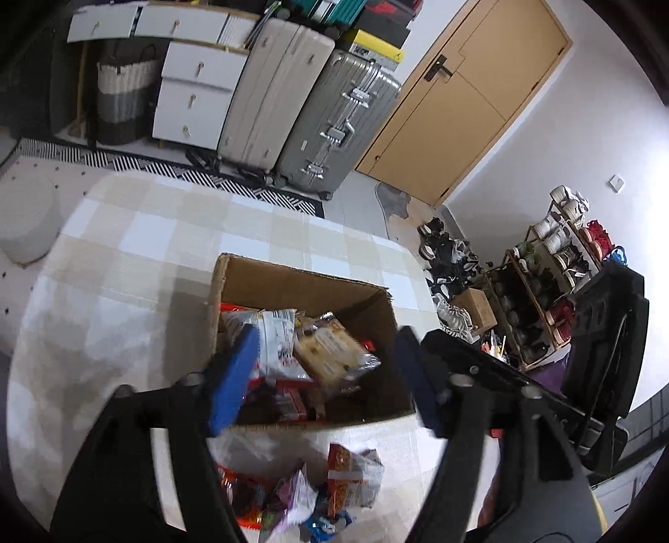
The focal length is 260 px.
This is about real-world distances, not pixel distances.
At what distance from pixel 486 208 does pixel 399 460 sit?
2554 mm

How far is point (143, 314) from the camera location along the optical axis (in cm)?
23.4

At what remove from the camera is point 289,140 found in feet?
3.744

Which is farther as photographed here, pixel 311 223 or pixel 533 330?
pixel 533 330

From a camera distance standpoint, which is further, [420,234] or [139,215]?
[420,234]

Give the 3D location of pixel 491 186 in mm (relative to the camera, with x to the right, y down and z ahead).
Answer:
(1661, -767, 2149)

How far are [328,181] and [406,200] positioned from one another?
1.170m

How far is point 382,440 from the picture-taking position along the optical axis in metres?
0.272

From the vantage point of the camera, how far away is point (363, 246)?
508mm

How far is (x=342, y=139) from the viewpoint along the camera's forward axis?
1.162 m

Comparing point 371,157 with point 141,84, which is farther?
point 371,157

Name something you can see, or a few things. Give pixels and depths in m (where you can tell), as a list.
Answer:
- shoe rack [552,284]
- open cardboard box [293,279]: 0.262 m

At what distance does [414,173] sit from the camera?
87.21 inches

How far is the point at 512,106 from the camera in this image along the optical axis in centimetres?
162.5

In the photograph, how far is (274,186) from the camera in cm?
128.2

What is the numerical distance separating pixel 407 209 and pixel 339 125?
48.22 inches

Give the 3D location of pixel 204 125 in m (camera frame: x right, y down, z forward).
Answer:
(-0.571, -0.634, 0.973)

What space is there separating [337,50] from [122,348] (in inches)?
49.13
